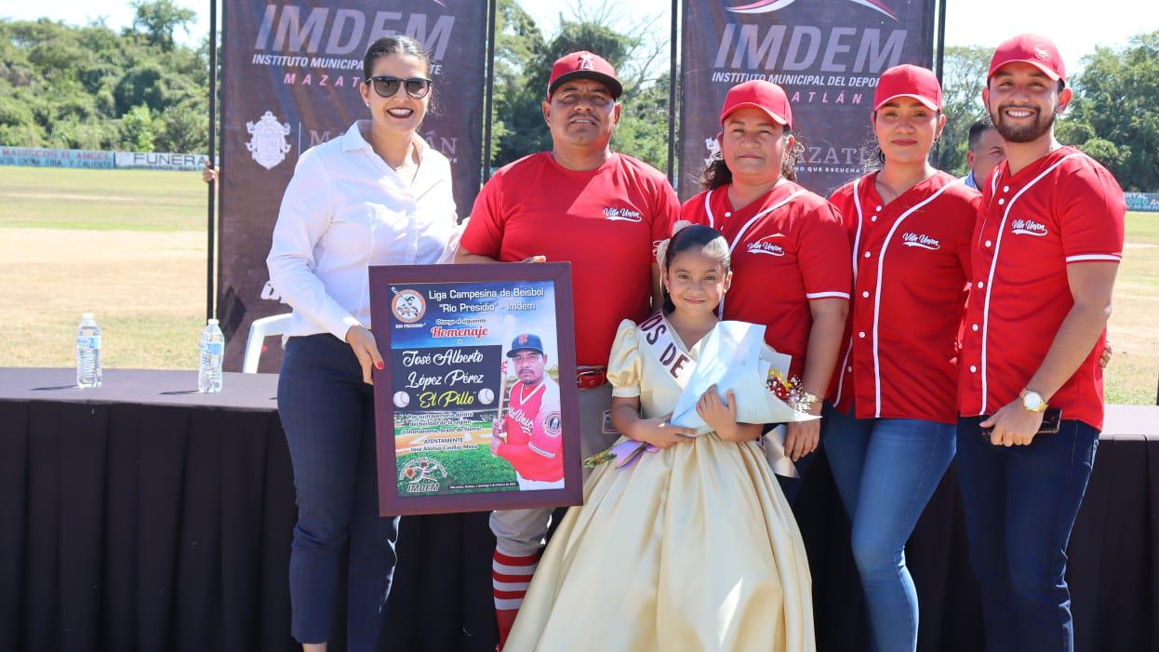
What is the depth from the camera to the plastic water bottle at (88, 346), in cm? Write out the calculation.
Edge pixels: (87, 312), (88, 388)
Physical size across the view: about 25.7 cm
Size in pixels = sqrt((88 - 87)^2 + (388 - 312)^2) = 76 px
Focal length: about 1130 px
Distance = focal length * physical size / size in pixels = 1130 * 25.7 / 76 = 382.1 cm
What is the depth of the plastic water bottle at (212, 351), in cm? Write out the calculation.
Edge pixels: (213, 318), (209, 393)
Physical size across the view: about 26.0 cm
Size in pixels = sqrt((213 - 209)^2 + (393 - 318)^2) = 75 px
Distance = focal length * physical size / size in pixels = 1130 * 26.0 / 75 = 391.7 cm
